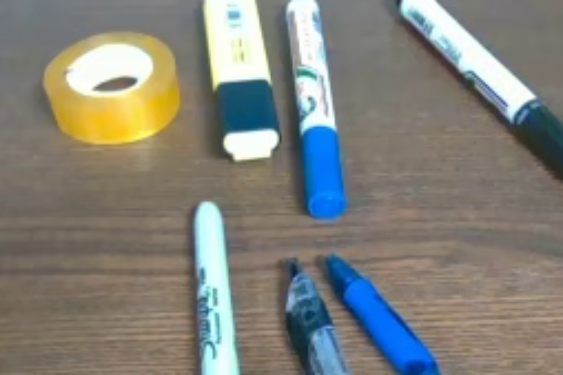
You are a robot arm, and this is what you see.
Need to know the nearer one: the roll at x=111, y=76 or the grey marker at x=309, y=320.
The grey marker.
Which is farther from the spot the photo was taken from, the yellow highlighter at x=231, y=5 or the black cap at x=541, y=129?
The yellow highlighter.
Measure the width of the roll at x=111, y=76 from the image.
Approximately 2.1 inches.
